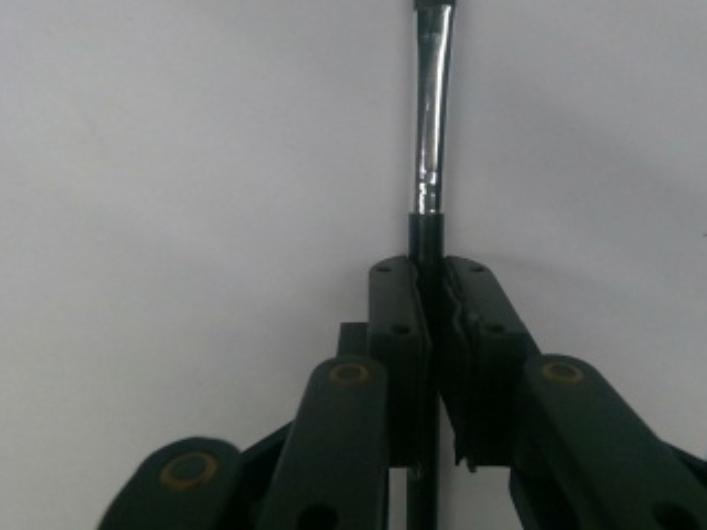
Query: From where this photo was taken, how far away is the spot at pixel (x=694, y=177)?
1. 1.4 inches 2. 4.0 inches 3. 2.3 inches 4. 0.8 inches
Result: 2.
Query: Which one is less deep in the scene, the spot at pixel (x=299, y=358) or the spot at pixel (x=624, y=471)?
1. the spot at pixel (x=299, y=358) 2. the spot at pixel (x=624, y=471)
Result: 2.
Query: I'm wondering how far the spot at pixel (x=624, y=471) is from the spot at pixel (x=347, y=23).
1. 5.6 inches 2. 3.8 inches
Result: 2.
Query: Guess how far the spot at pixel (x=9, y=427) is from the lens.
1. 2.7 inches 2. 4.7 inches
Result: 2.
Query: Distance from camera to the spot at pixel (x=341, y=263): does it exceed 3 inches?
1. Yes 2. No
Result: 1.
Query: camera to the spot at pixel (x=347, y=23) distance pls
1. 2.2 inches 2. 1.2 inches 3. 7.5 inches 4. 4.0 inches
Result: 4.
